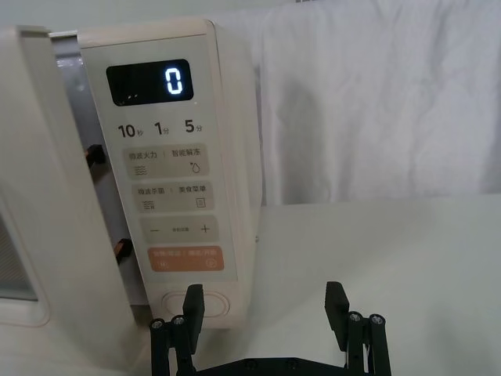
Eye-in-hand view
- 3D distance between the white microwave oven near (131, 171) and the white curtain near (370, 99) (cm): 43
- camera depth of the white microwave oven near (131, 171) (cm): 21
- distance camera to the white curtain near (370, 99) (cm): 51
